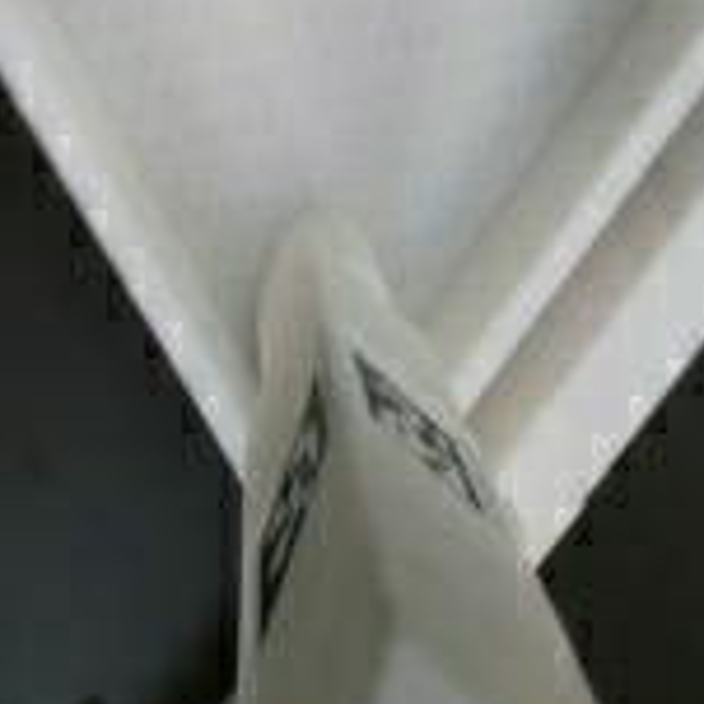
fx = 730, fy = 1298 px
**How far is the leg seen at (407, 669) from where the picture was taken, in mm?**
About 61mm.

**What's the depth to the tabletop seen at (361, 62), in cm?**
About 18.6cm.

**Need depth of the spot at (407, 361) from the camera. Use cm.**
About 14.2cm.

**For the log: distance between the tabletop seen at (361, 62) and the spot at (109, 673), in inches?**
About 4.7in.

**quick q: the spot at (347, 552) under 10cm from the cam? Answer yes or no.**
Yes.

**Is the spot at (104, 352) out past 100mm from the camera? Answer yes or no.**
Yes.

